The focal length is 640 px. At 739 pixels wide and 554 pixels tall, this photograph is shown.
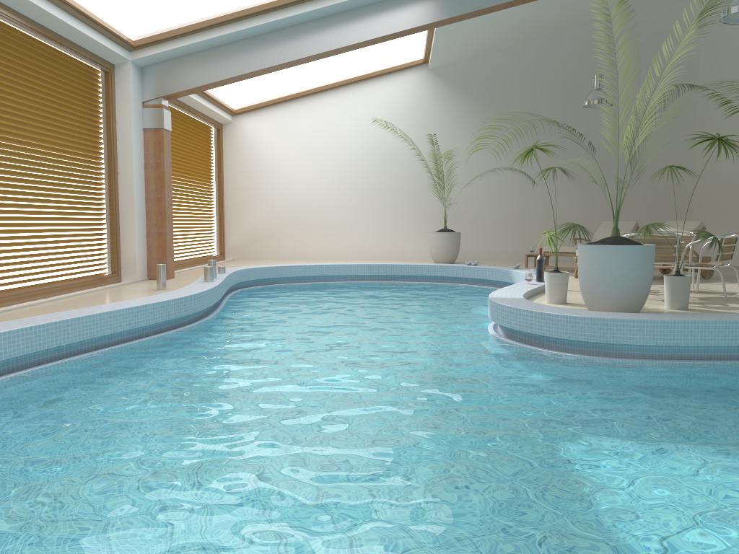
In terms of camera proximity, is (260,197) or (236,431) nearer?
(236,431)

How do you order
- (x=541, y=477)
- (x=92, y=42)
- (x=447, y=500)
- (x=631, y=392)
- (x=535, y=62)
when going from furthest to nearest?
(x=535, y=62), (x=92, y=42), (x=631, y=392), (x=541, y=477), (x=447, y=500)

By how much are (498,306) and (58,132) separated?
225 inches

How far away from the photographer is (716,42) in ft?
42.0

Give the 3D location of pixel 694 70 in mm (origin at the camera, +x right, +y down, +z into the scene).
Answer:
(6875, -4372, 13534)

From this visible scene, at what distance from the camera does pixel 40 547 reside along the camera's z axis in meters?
2.17

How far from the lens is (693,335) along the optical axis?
16.5ft

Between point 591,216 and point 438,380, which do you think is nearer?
point 438,380

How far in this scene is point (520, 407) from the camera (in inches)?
150

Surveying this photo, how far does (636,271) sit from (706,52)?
10.1 m

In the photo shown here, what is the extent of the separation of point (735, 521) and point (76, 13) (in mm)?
7760

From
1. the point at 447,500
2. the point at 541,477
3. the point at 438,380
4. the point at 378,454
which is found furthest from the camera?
the point at 438,380

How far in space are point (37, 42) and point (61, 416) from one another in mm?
5540

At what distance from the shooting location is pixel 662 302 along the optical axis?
22.1 ft

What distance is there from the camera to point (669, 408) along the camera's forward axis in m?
3.79

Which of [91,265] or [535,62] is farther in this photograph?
[535,62]

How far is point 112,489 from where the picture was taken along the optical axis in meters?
2.64

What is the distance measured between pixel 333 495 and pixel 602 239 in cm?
417

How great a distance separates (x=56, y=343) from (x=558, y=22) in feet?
36.6

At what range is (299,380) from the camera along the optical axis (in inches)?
176

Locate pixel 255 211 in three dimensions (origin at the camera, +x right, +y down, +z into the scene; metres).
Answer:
(-2.55, -1.45, 14.26)

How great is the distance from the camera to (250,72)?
9.10 metres

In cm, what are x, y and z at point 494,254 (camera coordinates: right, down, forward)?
(275, -48, 1408)
